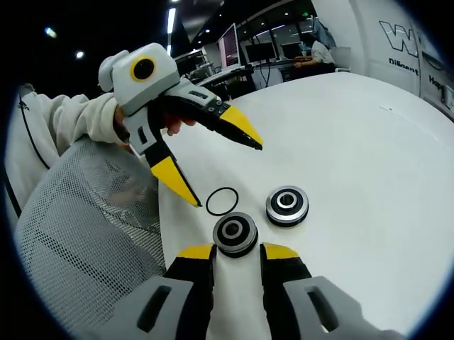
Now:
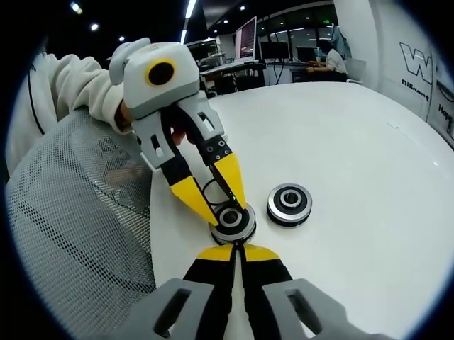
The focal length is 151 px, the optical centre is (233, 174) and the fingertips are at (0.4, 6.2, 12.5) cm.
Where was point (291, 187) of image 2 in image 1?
[287, 189]
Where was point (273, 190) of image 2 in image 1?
[270, 195]
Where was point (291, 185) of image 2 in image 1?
[286, 188]
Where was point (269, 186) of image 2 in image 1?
[266, 191]
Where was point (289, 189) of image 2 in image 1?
[285, 191]
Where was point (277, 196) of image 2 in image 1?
[274, 200]
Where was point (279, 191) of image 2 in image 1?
[276, 195]
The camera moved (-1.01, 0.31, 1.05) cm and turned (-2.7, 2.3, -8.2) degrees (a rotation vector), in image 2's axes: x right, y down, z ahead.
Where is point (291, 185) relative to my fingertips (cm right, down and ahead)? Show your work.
In image 1: (286, 188)
Lens distortion: small
With the camera's turn undone = (286, 188) rotated by (2.7, -2.3, 8.2) degrees = (277, 188)
Parallax in x = 277 - 291 = -14 px
Pixels from centre = 277 - 233 = 44 px
Depth = (focal length * move right - pixels from centre * move ahead) / parallax = (151 * (-1.01) - 44 * 1.05) / (-14) = (-152.51 - 46.2) / (-14) = -198.71 / (-14) = 14.2 cm
Right of the camera: about 5.9 cm
Down from the camera: about 1.1 cm
Offset = (right, down, depth) - fingertips = (5.9, 1.1, 14.2) - (0.4, 6.2, 12.5) = (5.5, -5.1, 1.7) cm
If I closed now, would that point be between the fingertips? no
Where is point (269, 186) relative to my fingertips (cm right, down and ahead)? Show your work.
In image 1: (266, 191)
Lens distortion: too large to triangulate
Depth: about 16.6 cm
Right of the camera: about 4.1 cm
Down from the camera: about 1.4 cm
Offset = (right, down, depth) - fingertips = (4.1, 1.4, 16.6) - (0.4, 6.2, 12.5) = (3.7, -4.8, 4.1) cm
If I closed now, would that point be between the fingertips? no
